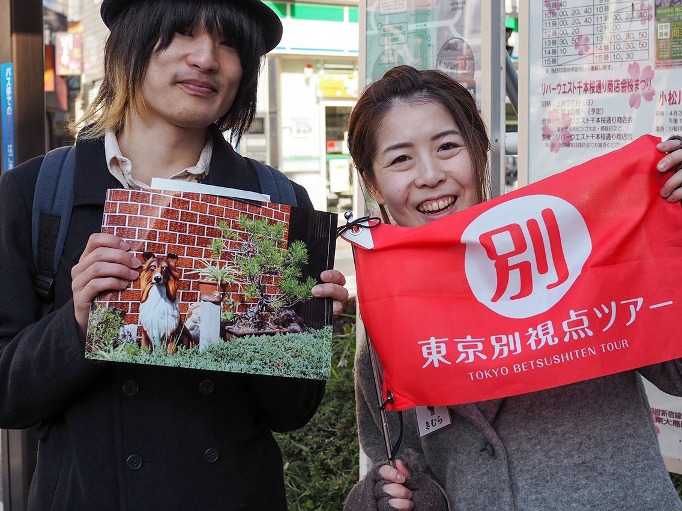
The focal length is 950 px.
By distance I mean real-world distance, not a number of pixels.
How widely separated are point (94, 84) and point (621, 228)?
22497mm

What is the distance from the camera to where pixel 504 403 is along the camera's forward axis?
78.4 inches

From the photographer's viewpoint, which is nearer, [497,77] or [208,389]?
[208,389]

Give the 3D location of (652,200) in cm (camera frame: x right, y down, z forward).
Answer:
(63, -11, 194)

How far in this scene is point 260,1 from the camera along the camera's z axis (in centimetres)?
215

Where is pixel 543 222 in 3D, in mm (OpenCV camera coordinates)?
(423, -70, 2001)

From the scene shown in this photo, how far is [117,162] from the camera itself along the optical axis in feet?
7.04

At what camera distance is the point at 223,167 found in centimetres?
220

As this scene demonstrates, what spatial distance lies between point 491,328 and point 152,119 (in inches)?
35.0

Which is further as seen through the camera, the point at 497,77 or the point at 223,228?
the point at 497,77

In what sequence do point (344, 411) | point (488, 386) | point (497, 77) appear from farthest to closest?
point (344, 411) → point (497, 77) → point (488, 386)

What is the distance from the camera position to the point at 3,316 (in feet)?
6.60

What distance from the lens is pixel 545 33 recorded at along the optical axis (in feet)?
11.7

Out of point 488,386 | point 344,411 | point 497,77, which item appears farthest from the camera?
point 344,411

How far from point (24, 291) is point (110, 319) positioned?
11.3 inches

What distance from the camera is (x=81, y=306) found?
1.89 m

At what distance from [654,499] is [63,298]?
1.28 metres

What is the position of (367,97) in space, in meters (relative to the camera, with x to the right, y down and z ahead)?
(0.06, -0.36, 2.15)

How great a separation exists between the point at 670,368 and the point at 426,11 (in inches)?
95.4

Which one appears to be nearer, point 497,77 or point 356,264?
point 356,264

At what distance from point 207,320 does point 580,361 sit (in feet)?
2.47

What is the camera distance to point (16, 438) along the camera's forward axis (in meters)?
3.93

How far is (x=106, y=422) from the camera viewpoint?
202 cm
